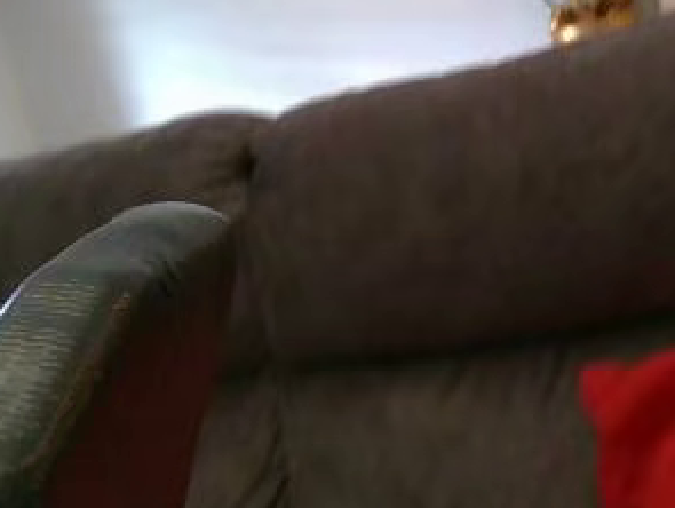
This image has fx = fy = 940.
What's the distance to the point at (515, 442) from the camera position?
That's 664 mm.

What's the depth to the point at (451, 124)?
It's roughly 654 mm from the lens.

Say how far the point at (515, 442) is from the point at (596, 367).
About 80 mm apart.

Is the point at (85, 245) or is the point at (490, 113) the farther one from the camera?
My answer is the point at (490, 113).

Taking depth into account, what's the distance between the point at (490, 113) and the point at (85, 245)?
About 580 mm.

